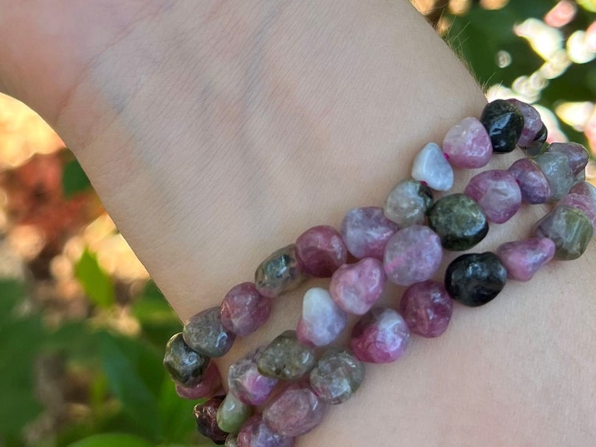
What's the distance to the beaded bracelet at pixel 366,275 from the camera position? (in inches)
Approx. 8 inches
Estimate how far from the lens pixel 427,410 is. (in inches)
Approx. 8 inches
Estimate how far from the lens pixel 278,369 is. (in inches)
Approx. 8 inches
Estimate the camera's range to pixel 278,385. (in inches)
Approx. 8 inches
